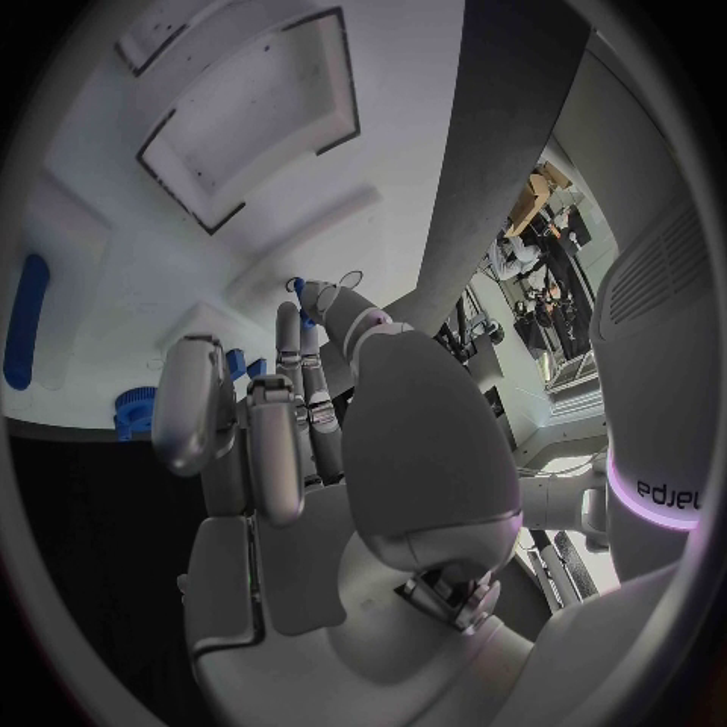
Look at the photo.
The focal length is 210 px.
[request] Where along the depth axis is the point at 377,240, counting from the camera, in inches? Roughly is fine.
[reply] 6 inches, roughly.
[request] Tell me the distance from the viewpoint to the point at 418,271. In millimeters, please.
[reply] Roughly 227 millimeters.
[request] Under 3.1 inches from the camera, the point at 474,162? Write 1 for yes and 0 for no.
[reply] 0
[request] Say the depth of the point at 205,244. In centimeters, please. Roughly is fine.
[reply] The camera is 8 centimeters from the point at 205,244.
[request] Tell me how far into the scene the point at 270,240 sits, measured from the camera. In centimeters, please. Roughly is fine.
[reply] Depth: 10 centimeters.
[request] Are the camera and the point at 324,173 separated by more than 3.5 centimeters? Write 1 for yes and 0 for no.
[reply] 1
